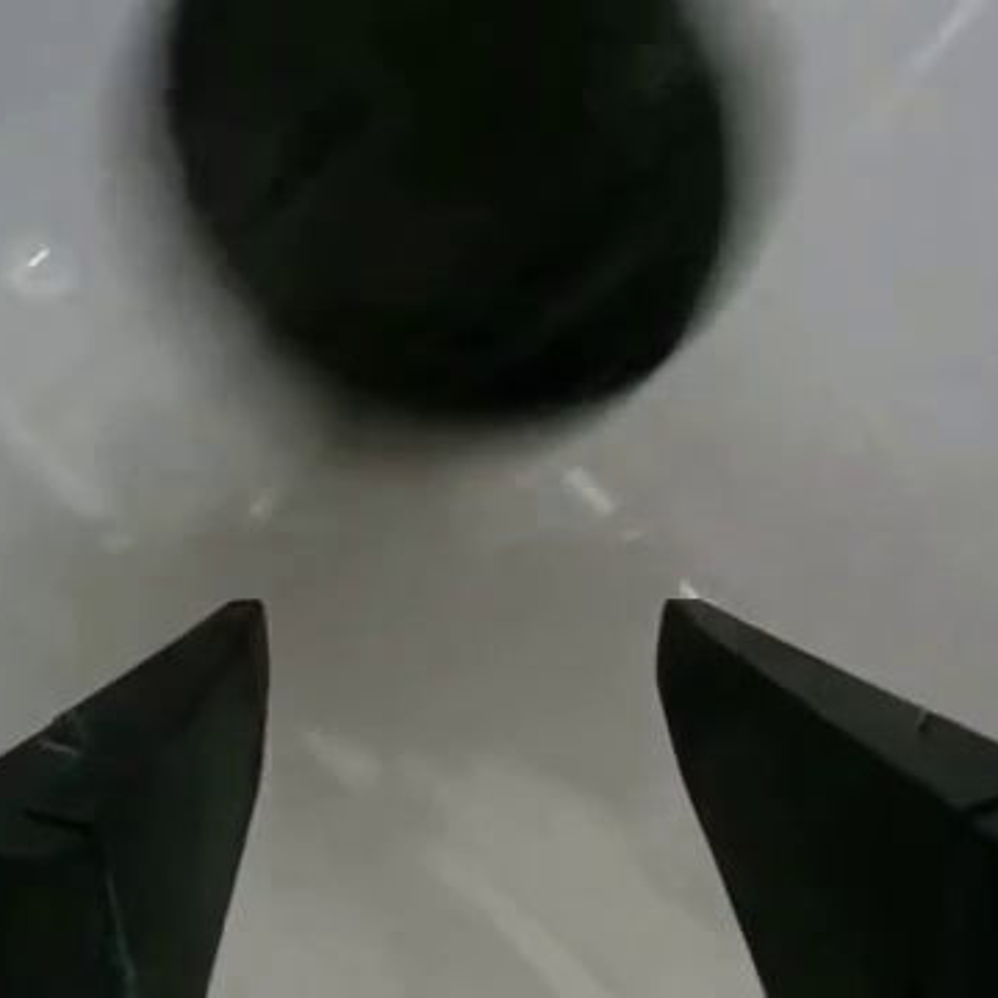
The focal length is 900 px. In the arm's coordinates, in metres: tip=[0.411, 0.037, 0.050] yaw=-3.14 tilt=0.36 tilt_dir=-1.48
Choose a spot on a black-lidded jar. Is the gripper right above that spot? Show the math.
Black-lidded jar: pixel (458, 200)
Spot straight below the gripper: (465, 595)
Offset right in the picture ≈ -0.002 m
Offset up in the picture ≈ 0.072 m
Picture right, in the arm's axes = (cos(yaw), sin(yaw)) = (cos(-3.14), sin(-3.14)) = (-1.000, -0.002)
Picture up, in the arm's axes = (-sin(yaw), cos(yaw)) = (0.002, -1.000)
Move = offset right × picture right + offset up × picture up = -0.002 × (-1.000, -0.002) + 0.072 × (0.002, -1.000) = (0.002, -0.072) m
New position = tip + move = (0.411, 0.037) + (0.002, -0.072) = (0.413, -0.035) m
Length of the move = √(0.002² + (-0.072)²) = 0.072 m
Lined up (within 0.02 m)? 0.072 ≥ 0.02, so no
